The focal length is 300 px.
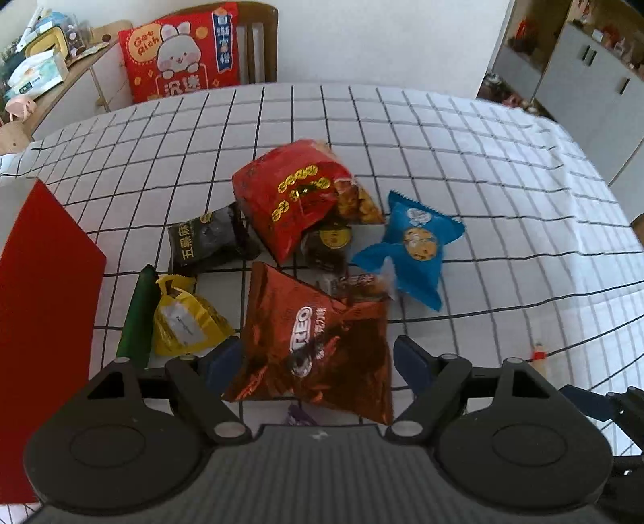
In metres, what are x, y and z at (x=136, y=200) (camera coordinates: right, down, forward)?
(-0.179, -0.066, 0.251)

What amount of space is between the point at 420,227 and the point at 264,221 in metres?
0.107

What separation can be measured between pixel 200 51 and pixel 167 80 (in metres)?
0.124

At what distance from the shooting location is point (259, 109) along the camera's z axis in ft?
1.053

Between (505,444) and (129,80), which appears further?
(129,80)

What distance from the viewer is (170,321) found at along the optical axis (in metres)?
0.160

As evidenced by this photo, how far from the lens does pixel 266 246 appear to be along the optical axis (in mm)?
202

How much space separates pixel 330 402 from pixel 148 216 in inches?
8.71

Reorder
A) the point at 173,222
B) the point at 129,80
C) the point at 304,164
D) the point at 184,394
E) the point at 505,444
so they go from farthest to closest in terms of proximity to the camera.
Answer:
the point at 129,80 > the point at 173,222 > the point at 304,164 > the point at 184,394 > the point at 505,444

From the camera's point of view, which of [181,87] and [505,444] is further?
[181,87]

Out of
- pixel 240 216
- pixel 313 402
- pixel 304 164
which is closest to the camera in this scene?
pixel 313 402

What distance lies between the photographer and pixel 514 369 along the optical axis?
7.7 centimetres

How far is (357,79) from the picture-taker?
919 mm

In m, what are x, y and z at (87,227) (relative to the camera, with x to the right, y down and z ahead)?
(-0.233, -0.041, 0.234)

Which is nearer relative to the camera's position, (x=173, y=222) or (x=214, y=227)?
(x=214, y=227)

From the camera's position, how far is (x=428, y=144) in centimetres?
30.5

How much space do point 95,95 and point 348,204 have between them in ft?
2.462

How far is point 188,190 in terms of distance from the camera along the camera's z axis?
10.11 inches

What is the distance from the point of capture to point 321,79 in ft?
2.980

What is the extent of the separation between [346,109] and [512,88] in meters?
2.649

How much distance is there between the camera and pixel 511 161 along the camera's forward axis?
307 mm

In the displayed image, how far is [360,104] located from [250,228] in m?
0.234

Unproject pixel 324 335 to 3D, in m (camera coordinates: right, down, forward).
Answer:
(0.002, 0.034, 0.153)
